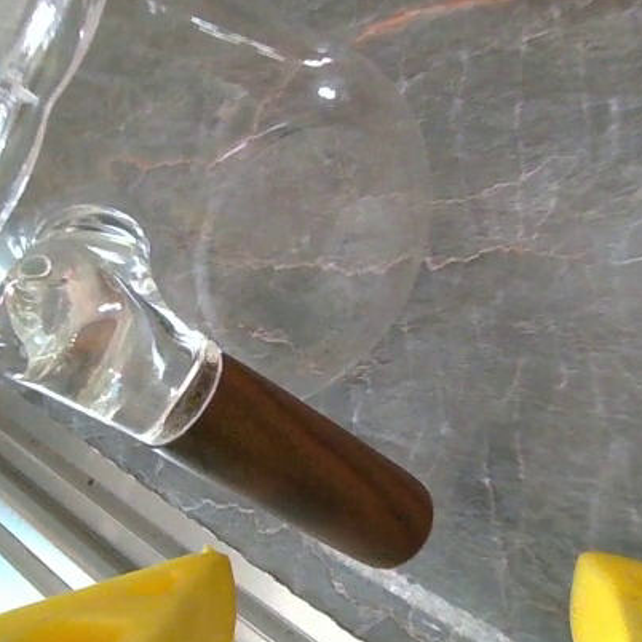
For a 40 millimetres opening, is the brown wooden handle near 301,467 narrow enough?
Yes.

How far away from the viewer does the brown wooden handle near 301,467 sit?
0.112 metres.

